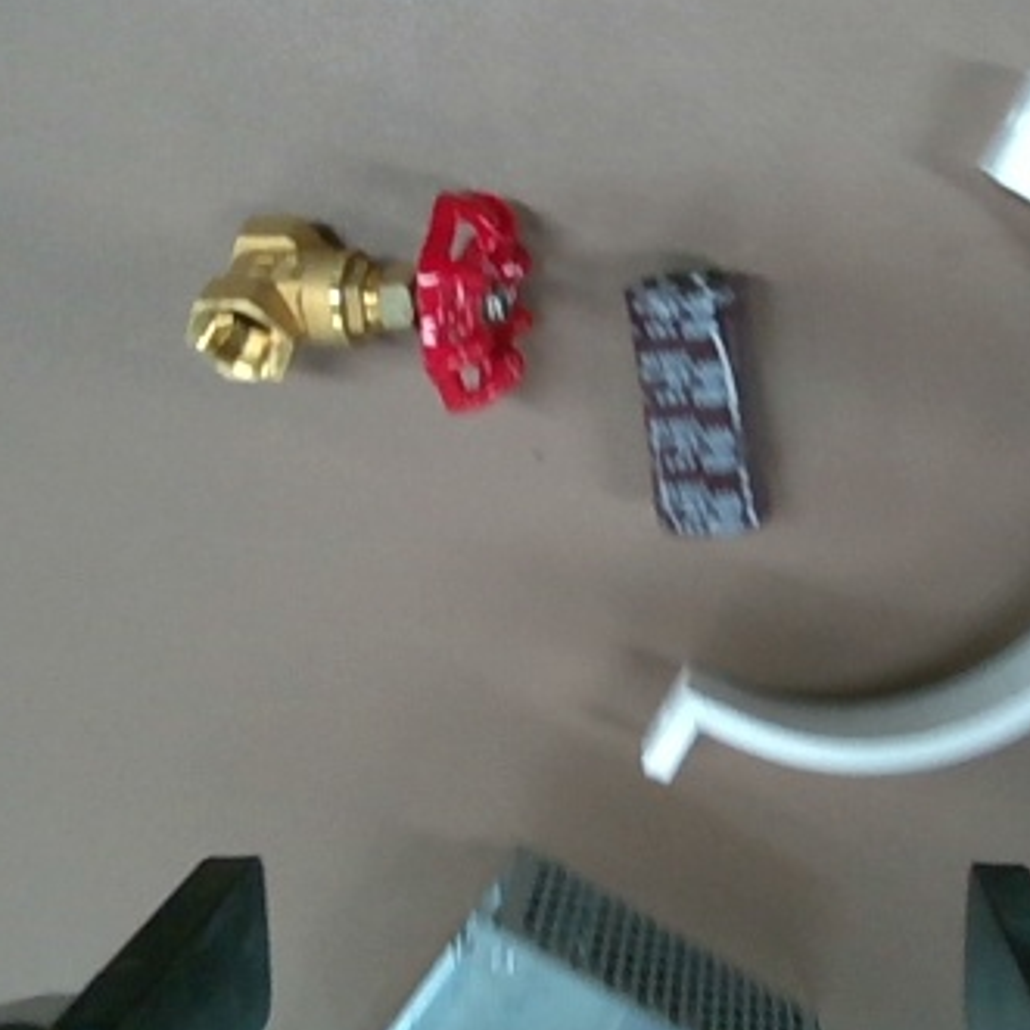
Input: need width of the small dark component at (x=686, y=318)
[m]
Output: 0.024 meters
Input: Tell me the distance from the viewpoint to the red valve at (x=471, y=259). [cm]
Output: 26.7 centimeters
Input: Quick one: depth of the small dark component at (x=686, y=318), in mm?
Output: 281 millimeters
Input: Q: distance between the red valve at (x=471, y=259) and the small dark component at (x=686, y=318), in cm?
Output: 5.1 centimeters
